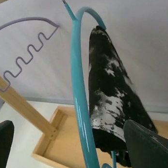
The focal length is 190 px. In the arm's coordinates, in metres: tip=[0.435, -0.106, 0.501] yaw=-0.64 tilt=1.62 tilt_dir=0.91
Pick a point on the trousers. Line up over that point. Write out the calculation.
Trousers: at (112, 91)
Where the gripper would land: (74, 129)
Error right in the picture: about 0.025 m
Error up in the picture: about 0.089 m
Picture right, in the arm's axes = (cos(yaw), sin(yaw)) = (cos(-0.64), sin(-0.64)) = (0.802, -0.597)
Picture up, in the arm's axes = (-sin(yaw), cos(yaw)) = (0.597, 0.802)
Move = error right * picture right + error up * picture up = 0.025 * (0.802, -0.597) + 0.089 * (0.597, 0.802) = (0.073, 0.056) m
New position = tip + move = (0.435, -0.106) + (0.073, 0.056) = (0.508, -0.050) m
Length of the move = sqrt(0.073^2 + 0.056^2) = 0.092 m
Lined up to begin with (within 0.02 m)? 0.092 >= 0.02, so no
